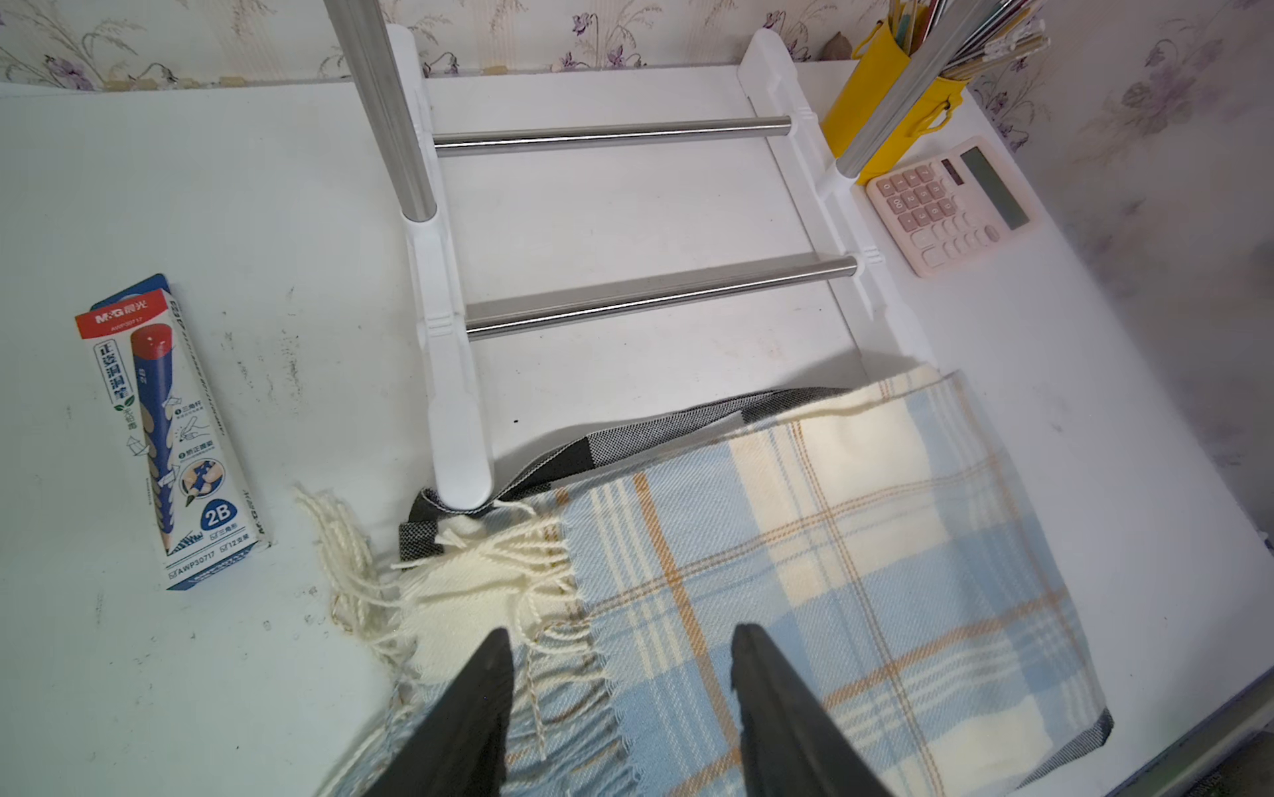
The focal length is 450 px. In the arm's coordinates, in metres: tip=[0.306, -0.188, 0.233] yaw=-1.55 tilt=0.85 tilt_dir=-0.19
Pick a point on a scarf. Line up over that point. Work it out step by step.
Scarf: at (793, 552)
Where the gripper would land: (556, 596)
Offset right in the image: about 0.163 m
Offset up in the image: about 0.025 m
Image right, in the arm's axes = (cos(yaw), sin(yaw)) = (cos(-1.55), sin(-1.55)) = (0.021, -1.000)
Image up, in the arm's axes = (-sin(yaw), cos(yaw)) = (1.000, 0.021)
Move = offset right * image right + offset up * image up = 0.163 * (0.021, -1.000) + 0.025 * (1.000, 0.021) = (0.028, -0.162) m
Target = tip + move = (0.306, -0.188) + (0.028, -0.162) = (0.334, -0.350) m
Distance to move = sqrt(0.028^2 + (-0.162)^2) = 0.164 m
Already lined up (within 0.02 m)? 0.164 >= 0.02, so no
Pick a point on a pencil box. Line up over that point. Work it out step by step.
Pencil box: at (166, 429)
Where the gripper would land: (556, 596)
Offset right in the image: about -0.241 m
Offset up in the image: about 0.090 m
Image right, in the arm's axes = (cos(yaw), sin(yaw)) = (cos(-1.55), sin(-1.55)) = (0.021, -1.000)
Image up, in the arm's axes = (-sin(yaw), cos(yaw)) = (1.000, 0.021)
Move = offset right * image right + offset up * image up = -0.241 * (0.021, -1.000) + 0.090 * (1.000, 0.021) = (0.085, 0.243) m
Target = tip + move = (0.306, -0.188) + (0.085, 0.243) = (0.391, 0.055) m
Distance to move = sqrt(0.085^2 + 0.243^2) = 0.257 m
Already lined up (within 0.02 m)? 0.257 >= 0.02, so no
